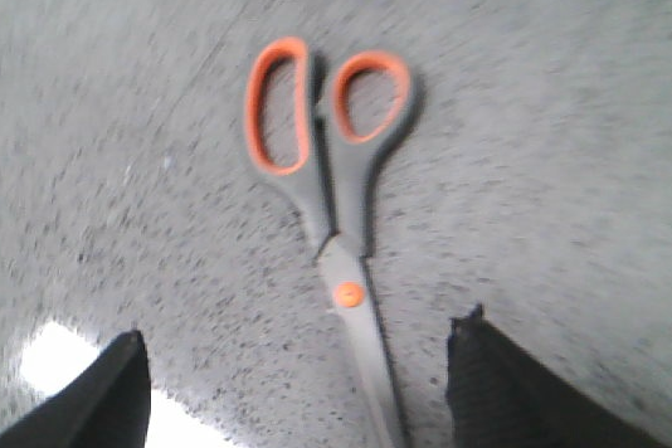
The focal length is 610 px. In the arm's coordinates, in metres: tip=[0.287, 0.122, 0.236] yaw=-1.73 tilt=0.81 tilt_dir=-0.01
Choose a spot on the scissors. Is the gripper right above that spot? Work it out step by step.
Scissors: at (327, 184)
Going straight down, the gripper lands at: (360, 426)
Gap right in the picture: about -0.006 m
Gap up in the picture: about 0.093 m
Picture right, in the arm's axes = (cos(yaw), sin(yaw)) = (cos(-1.73), sin(-1.73)) = (-0.159, -0.987)
Picture up, in the arm's axes = (-sin(yaw), cos(yaw)) = (0.987, -0.159)
Move = gap right * picture right + gap up * picture up = -0.006 * (-0.159, -0.987) + 0.093 * (0.987, -0.159) = (0.093, -0.009) m
Goal = tip + move = (0.287, 0.122) + (0.093, -0.009) = (0.380, 0.113) m
Length of the move = sqrt(0.093^2 + (-0.009)^2) = 0.093 m
Lined up (within 0.02 m)? 0.093 >= 0.02, so no
